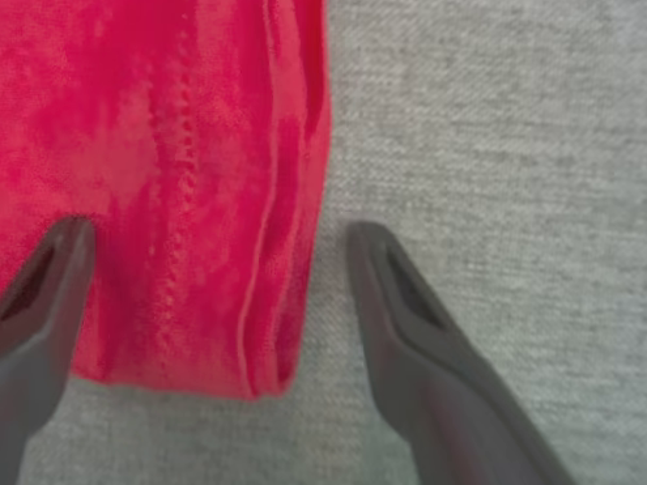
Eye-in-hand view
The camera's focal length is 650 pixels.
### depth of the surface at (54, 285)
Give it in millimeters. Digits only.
83

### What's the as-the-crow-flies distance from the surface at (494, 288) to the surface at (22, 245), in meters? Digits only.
0.075

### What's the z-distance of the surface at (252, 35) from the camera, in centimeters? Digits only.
9.0

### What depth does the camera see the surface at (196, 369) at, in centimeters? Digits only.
10.0

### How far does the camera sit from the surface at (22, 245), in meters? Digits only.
0.097

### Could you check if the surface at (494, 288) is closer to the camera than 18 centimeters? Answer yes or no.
yes

